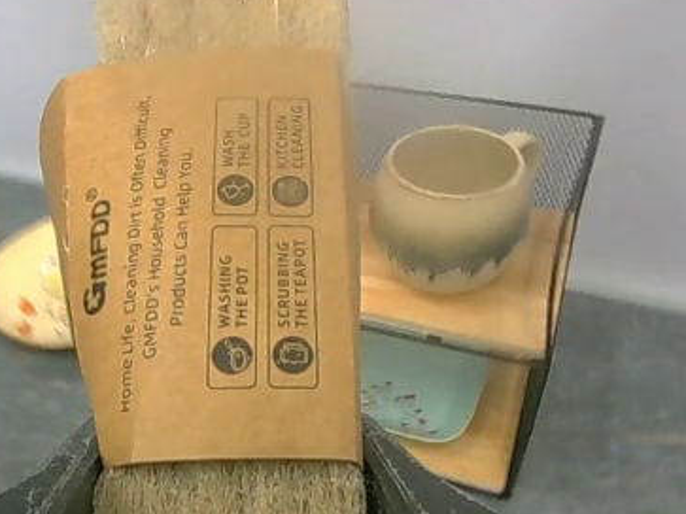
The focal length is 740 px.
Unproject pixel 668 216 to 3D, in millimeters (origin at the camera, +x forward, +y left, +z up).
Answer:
(722, -293, 35)

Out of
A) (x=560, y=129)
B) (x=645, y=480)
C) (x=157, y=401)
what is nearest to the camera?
(x=157, y=401)

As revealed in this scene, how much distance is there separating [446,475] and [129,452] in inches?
19.96

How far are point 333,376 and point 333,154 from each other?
3.8cm

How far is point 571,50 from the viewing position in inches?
25.72

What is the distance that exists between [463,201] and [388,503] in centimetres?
35.9

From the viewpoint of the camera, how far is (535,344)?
48.2cm

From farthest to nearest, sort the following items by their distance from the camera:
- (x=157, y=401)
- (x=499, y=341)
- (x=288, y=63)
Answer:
1. (x=499, y=341)
2. (x=288, y=63)
3. (x=157, y=401)

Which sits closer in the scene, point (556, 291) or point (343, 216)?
point (343, 216)

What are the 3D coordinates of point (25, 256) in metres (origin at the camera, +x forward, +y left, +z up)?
(0.758, 0.340, 0.002)

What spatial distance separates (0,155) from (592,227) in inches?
28.21

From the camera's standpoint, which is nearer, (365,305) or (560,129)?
(365,305)

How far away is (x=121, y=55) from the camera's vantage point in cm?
13.7

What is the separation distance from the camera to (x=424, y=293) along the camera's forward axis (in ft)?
1.68

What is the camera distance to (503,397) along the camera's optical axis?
636 mm

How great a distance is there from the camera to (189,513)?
10.8cm

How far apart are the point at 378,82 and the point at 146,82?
608 mm

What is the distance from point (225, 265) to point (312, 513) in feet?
0.14

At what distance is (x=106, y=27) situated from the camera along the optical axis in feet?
0.46

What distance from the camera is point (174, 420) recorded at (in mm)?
110

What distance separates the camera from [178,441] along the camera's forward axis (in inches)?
4.30

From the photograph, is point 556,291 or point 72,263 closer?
point 72,263

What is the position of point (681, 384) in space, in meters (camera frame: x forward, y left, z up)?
(0.678, -0.293, -0.113)
